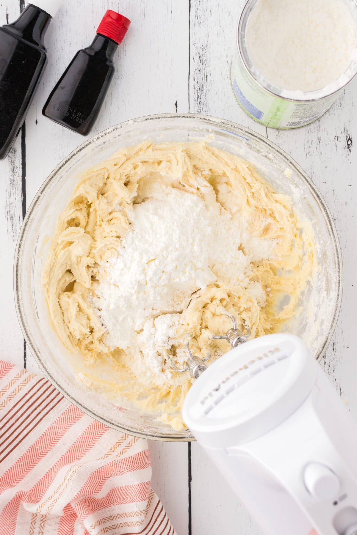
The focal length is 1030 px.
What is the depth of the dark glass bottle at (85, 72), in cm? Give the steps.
Edges: (118, 13), (62, 126)
Actual span ≈ 10.5 cm
Span in pixels = √((118 - 62)² + (126 - 13)²) = 126 px
Depth = focal length · actual span / span in pixels = 1030 · 10.5 / 126 = 85.8 cm
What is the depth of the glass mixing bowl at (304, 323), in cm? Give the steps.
Edges: (14, 276), (342, 276)
Actual span ≈ 27.2 cm
Span in pixels = 342 - 14 = 328 px
Depth = focal length · actual span / span in pixels = 1030 · 27.2 / 328 = 85.4 cm
